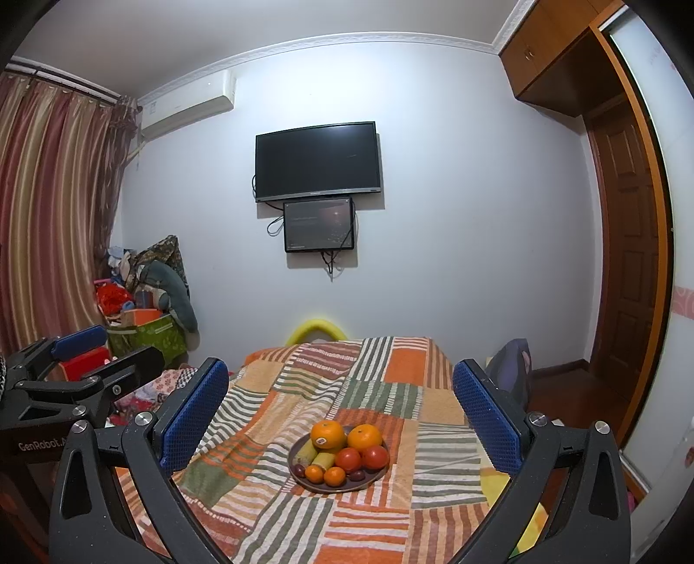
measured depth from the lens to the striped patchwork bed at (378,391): 2.2 feet
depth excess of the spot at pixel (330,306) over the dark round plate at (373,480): 4.0 feet
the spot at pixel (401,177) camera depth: 4.7 feet
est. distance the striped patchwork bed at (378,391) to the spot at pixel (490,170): 4.8 feet
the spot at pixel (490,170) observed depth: 4.5 feet
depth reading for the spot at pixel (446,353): 5.1 feet
